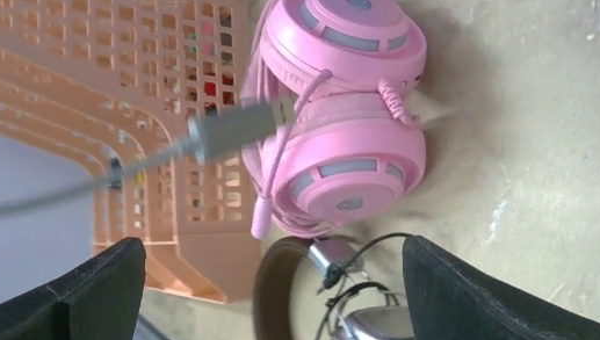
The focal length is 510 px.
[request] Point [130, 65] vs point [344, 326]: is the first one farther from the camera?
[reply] yes
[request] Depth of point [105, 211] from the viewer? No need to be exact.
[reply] around 71 cm
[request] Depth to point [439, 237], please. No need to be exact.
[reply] around 33 cm
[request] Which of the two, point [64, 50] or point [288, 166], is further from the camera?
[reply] point [64, 50]
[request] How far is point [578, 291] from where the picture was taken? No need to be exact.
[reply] around 26 cm
